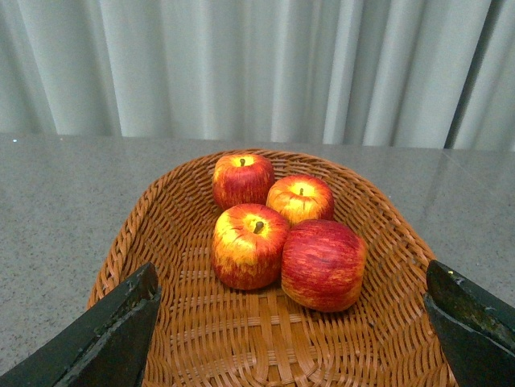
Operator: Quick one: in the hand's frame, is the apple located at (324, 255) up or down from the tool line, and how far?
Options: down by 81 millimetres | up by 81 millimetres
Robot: down by 81 millimetres
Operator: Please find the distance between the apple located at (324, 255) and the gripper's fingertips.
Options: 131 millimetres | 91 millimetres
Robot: 131 millimetres
